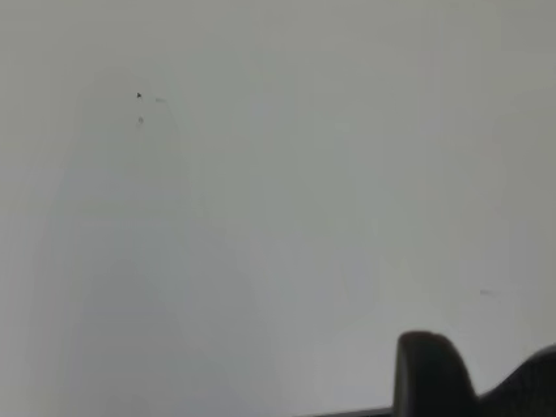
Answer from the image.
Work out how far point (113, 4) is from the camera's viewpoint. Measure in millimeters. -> 612 mm
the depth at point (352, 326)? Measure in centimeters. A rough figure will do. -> 50 cm
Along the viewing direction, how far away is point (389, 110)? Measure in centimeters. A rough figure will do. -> 57 cm
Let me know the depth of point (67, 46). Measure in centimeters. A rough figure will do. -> 59 cm
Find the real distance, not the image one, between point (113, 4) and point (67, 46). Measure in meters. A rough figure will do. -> 0.05 m
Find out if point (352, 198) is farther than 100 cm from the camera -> No
